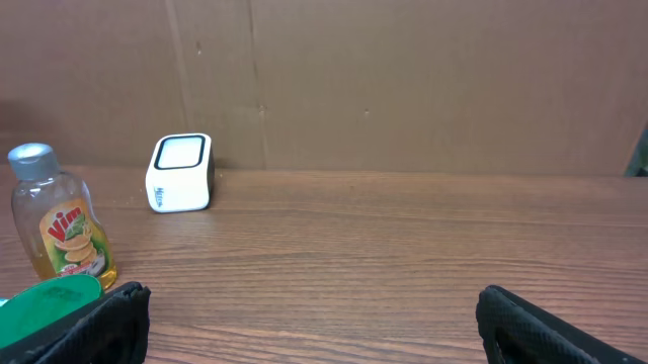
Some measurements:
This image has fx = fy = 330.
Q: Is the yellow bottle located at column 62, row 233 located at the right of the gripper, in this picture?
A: no
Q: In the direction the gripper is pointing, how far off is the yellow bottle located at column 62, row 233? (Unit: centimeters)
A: about 18.4 centimeters
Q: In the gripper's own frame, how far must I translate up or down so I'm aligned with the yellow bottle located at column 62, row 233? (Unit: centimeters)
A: 10.1 centimeters down
